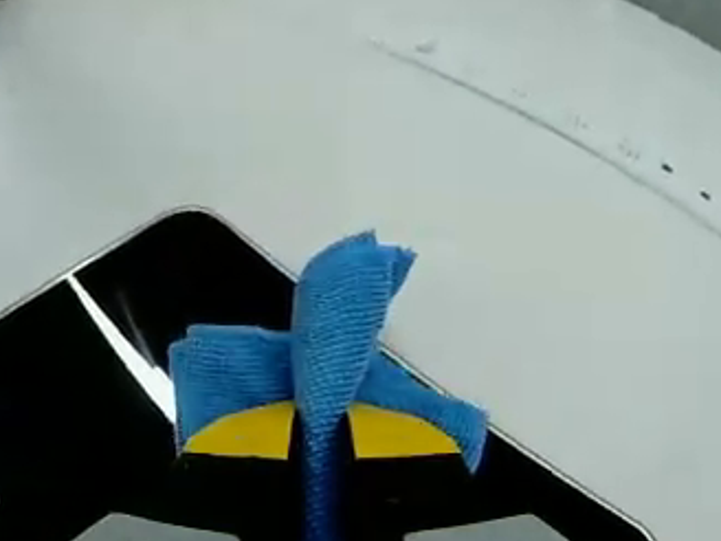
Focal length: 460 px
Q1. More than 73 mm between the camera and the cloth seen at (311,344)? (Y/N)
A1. Y.

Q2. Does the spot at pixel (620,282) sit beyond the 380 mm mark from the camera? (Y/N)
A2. N.

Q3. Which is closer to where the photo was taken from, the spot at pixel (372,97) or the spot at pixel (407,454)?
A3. The spot at pixel (407,454).

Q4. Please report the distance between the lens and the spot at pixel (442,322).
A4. 168 mm.

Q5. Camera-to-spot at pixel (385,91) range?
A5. 272 mm.

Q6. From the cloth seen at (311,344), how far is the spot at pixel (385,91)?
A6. 203 mm.

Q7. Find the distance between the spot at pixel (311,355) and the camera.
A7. 117 mm.

